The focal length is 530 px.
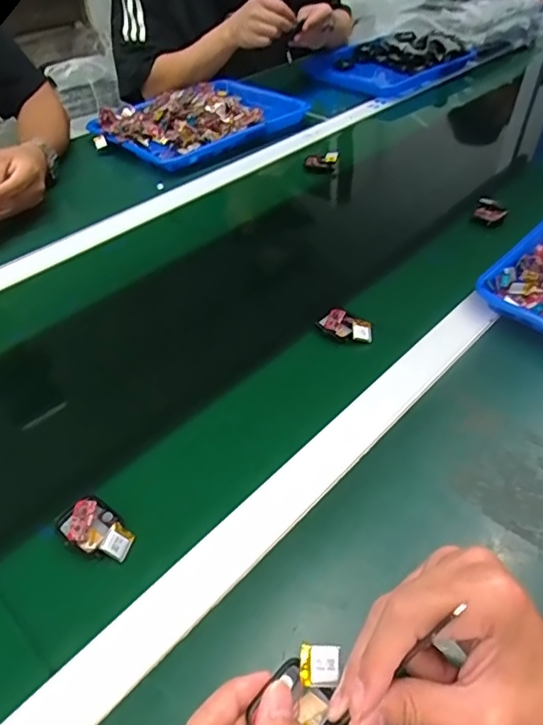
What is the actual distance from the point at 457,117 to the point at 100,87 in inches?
51.07

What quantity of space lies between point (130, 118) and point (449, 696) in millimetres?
919

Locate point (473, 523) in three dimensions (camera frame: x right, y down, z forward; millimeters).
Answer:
(152, 122, 404)

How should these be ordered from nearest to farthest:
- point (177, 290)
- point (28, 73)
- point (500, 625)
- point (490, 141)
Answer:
point (500, 625) → point (28, 73) → point (177, 290) → point (490, 141)

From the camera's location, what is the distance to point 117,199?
31.68 inches

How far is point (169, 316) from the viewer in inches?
54.58

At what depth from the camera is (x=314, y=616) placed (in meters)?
0.352

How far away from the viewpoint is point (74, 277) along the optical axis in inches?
49.84

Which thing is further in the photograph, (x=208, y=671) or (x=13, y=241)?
(x=13, y=241)

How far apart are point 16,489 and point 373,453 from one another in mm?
850

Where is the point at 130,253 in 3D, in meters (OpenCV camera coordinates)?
(-0.335, -0.259, 1.274)

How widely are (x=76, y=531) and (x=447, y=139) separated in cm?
195.4

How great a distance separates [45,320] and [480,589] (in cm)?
122.5

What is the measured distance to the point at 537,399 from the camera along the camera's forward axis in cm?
48.8

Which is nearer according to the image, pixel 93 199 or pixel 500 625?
pixel 500 625

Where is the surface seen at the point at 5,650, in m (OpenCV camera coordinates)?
(-0.171, 0.185, 0.343)

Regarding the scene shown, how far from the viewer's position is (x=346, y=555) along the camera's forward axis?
1.262ft

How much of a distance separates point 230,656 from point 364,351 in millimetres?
311

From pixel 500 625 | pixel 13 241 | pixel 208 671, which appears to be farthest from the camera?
pixel 13 241

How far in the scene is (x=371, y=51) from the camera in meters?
1.175

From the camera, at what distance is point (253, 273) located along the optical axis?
1.410 m

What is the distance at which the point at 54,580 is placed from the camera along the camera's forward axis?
37.2 centimetres

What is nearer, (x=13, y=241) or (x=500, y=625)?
(x=500, y=625)
